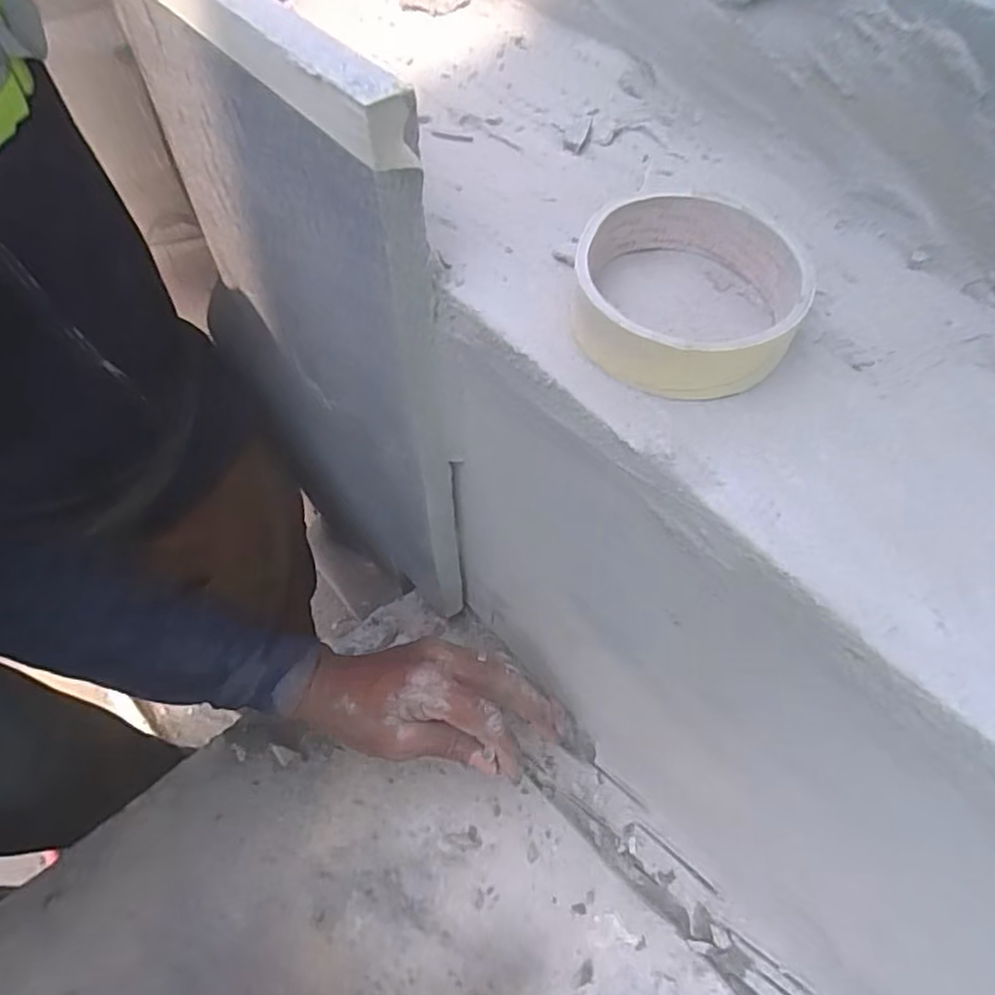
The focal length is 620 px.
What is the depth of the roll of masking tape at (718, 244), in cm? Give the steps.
Edges: (572, 296), (814, 296)
Physical span ~ 8.8 cm
Span in pixels = 814 - 572 = 242 px
Depth = focal length * physical span / span in pixels = 620 * 8.8 / 242 = 22.5 cm
